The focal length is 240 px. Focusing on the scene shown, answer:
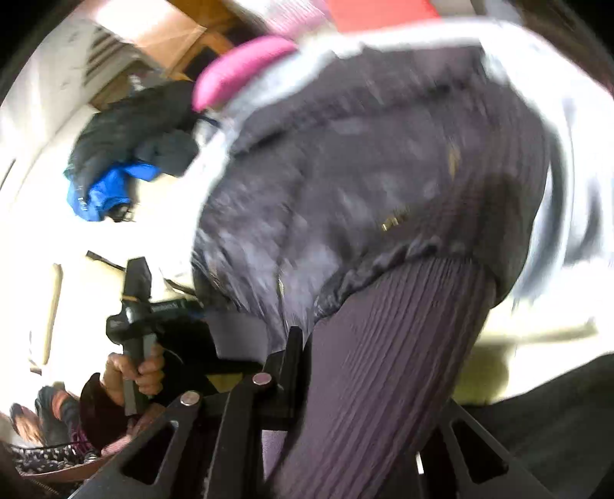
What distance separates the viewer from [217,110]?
73.2 cm

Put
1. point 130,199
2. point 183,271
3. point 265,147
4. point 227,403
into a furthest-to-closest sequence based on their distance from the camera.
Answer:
1. point 130,199
2. point 183,271
3. point 265,147
4. point 227,403

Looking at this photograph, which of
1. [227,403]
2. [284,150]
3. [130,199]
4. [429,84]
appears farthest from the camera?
[130,199]

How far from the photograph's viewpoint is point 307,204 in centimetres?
25.0

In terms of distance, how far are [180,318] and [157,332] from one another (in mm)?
48

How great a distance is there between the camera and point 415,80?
0.191 meters

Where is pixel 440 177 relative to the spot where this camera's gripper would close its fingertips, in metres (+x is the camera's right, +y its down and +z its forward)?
(0.111, -0.116, 0.042)

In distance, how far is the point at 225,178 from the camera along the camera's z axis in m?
0.407

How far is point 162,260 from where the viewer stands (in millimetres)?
536

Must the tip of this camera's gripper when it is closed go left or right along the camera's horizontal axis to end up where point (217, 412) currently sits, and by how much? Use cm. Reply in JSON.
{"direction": "left", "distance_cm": 3.3}

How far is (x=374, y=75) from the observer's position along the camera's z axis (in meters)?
0.235

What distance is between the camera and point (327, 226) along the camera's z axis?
225mm

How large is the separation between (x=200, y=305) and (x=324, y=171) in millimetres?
257

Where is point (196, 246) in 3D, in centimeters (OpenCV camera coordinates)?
(-21.5, -4.4, 40.4)

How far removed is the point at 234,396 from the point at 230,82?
0.885 meters

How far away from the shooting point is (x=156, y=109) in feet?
1.972

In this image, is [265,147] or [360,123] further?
[265,147]

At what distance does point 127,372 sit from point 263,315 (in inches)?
8.67

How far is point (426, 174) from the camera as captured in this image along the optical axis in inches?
7.09

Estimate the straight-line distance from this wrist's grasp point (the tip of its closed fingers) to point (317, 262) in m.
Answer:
0.104

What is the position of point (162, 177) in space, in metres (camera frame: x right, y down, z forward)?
(-0.579, -0.359, 0.732)

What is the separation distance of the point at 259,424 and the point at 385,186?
0.676ft

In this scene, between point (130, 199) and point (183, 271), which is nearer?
point (183, 271)

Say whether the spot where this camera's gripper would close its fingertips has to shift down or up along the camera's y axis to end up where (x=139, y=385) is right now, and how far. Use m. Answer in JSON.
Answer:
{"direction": "down", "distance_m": 0.125}

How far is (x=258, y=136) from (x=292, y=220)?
206 mm

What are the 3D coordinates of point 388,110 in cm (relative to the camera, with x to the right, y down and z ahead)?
(9.2, -19.0, 22.4)
